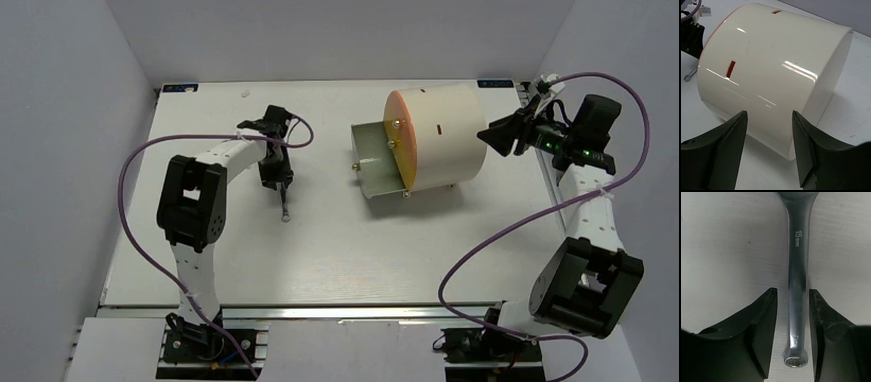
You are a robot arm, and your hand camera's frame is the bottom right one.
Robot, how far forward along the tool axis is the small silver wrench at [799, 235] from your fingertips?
Still 2 cm.
